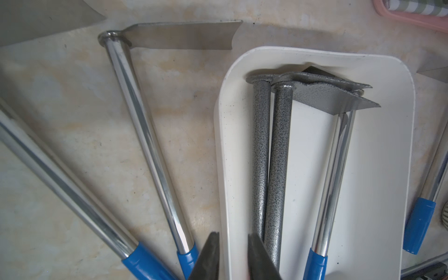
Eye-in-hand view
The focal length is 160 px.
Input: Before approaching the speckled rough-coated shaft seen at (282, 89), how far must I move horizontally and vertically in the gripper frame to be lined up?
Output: right by 6.8 cm, up by 5.7 cm
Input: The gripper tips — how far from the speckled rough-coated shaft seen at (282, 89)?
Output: 16.2 cm
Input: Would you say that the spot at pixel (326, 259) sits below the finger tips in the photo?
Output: yes
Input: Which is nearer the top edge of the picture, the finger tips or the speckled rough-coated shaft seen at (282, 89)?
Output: the speckled rough-coated shaft seen at (282, 89)
